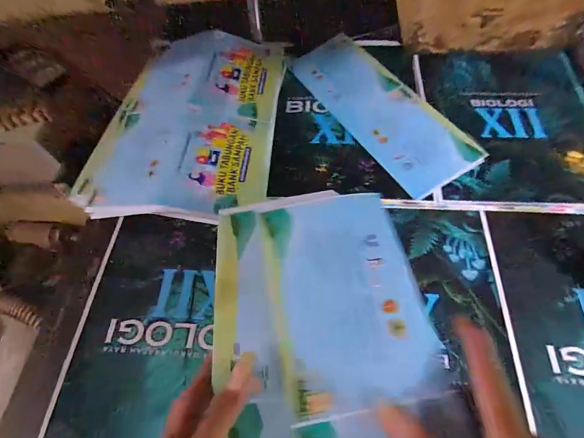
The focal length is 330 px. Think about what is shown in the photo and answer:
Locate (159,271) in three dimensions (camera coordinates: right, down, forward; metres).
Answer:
(-0.148, 0.059, 0.369)

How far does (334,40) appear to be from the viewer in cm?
52.4

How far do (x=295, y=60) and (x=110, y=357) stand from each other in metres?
0.467

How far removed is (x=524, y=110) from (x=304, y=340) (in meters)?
0.456

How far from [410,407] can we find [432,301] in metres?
0.161

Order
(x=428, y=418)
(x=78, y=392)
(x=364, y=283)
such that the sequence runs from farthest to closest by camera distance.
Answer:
(x=78, y=392) → (x=364, y=283) → (x=428, y=418)

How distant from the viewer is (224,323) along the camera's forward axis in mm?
244

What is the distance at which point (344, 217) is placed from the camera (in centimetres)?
26.3

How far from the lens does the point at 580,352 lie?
1.012ft

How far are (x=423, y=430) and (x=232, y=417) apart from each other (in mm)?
115

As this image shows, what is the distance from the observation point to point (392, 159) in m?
0.417

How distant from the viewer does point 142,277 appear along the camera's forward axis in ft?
1.196

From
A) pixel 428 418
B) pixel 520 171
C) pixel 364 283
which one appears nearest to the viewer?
pixel 428 418

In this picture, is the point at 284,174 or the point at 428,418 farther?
the point at 284,174

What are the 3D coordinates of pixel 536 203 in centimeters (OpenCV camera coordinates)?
(29.1, -1.8, 39.0)

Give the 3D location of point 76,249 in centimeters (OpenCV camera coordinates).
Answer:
(-25.1, 3.5, 38.3)

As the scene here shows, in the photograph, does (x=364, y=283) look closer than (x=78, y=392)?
Yes

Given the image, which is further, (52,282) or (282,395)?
(52,282)

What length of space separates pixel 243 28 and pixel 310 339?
478mm

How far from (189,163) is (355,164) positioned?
0.210 m

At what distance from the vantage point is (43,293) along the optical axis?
1.151 feet

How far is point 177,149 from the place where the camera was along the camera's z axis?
0.405 meters

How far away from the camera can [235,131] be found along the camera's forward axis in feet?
1.419
